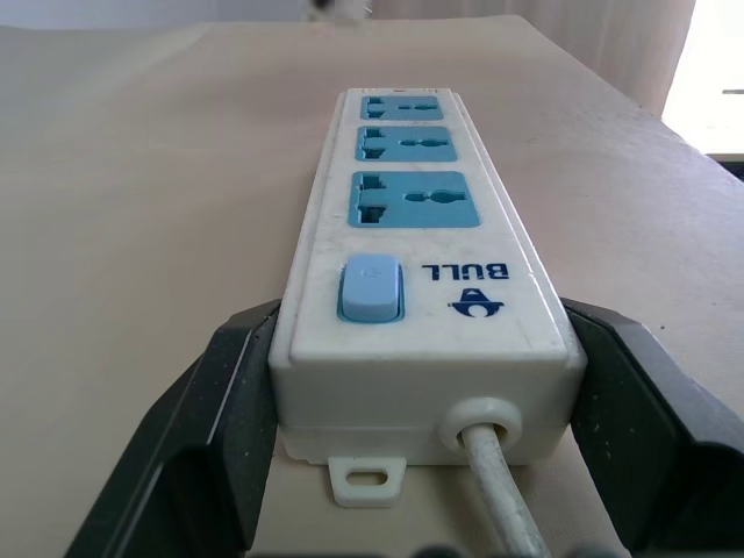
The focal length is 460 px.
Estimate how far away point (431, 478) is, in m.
0.10
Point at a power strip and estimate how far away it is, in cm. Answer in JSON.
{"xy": [424, 330], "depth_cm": 8.5}
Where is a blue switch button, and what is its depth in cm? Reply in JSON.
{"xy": [370, 279], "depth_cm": 9.3}
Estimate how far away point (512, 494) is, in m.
0.08
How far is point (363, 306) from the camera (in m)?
0.09
